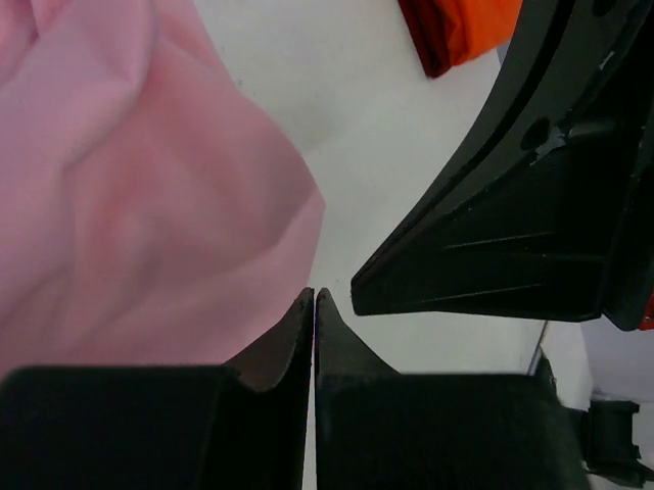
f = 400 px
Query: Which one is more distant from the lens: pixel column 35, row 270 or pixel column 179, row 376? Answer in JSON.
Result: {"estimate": "pixel column 35, row 270"}
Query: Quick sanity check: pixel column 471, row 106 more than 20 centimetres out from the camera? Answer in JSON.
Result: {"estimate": true}
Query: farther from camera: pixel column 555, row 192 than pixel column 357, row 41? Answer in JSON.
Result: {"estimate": false}
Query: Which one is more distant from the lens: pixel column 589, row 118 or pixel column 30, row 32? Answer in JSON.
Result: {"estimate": "pixel column 30, row 32"}
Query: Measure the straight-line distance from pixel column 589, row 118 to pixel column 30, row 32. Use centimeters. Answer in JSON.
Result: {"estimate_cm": 20.5}
